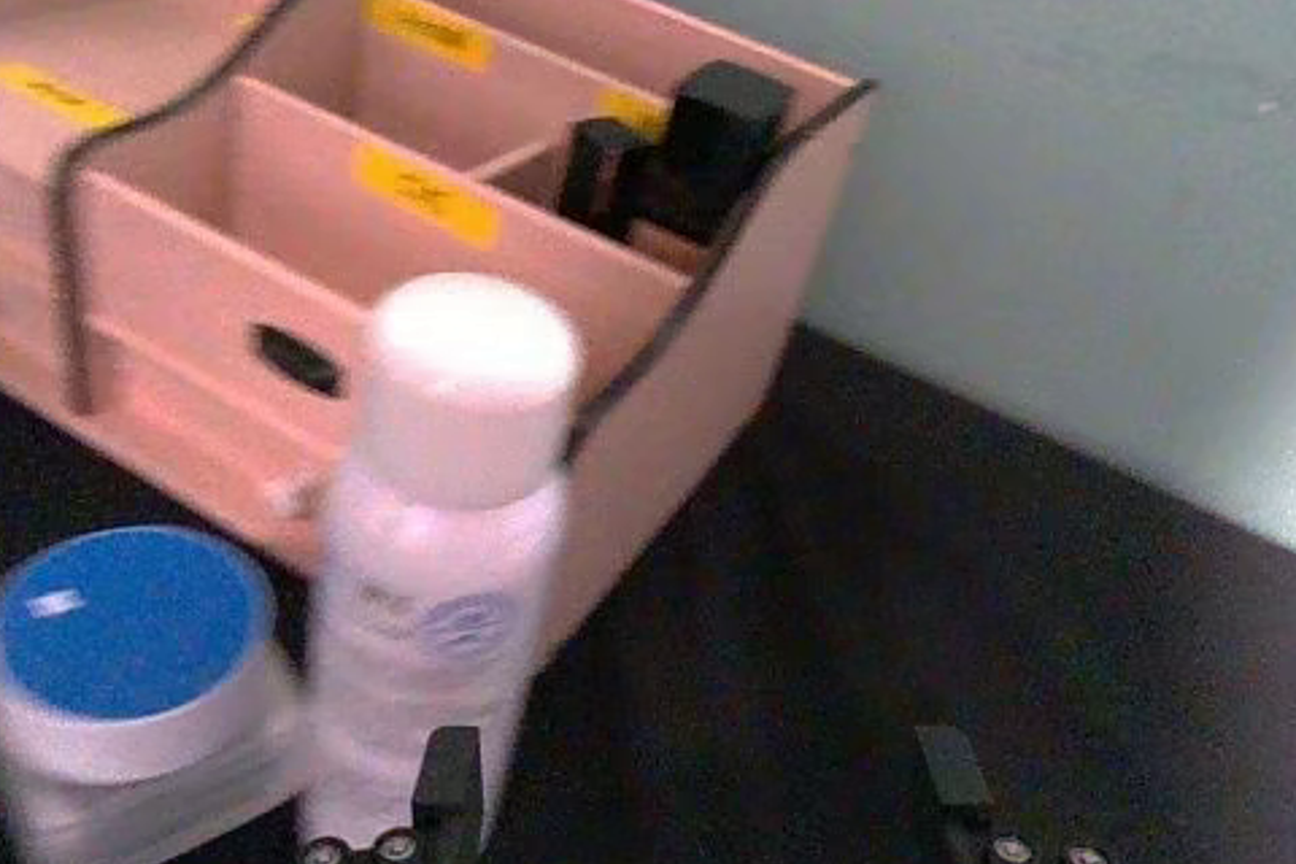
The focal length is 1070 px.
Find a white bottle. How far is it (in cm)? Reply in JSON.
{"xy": [433, 560], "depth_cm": 18.0}
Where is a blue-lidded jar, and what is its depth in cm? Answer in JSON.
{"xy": [128, 697], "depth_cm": 21.3}
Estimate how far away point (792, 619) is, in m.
0.34
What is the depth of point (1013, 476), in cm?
43.6
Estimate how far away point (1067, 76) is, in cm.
41.2
